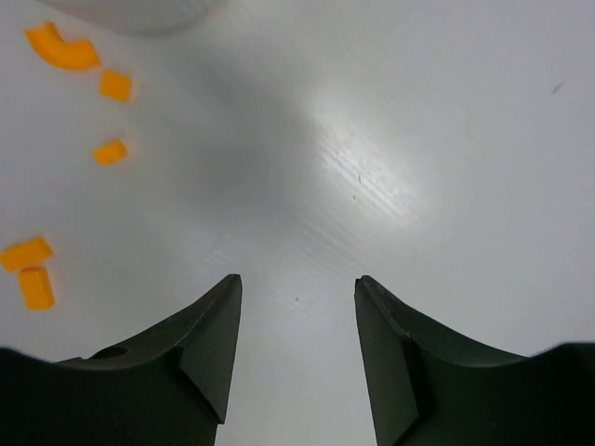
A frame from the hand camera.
(1) If the left and right halves of the photo were swapped, would the curved orange lego at 77,55 end up in the right half?
Solution: yes
(2) If this photo were printed and then turned round through a full circle, which side would the small orange brick at 116,85 be on, right or left?
Solution: left
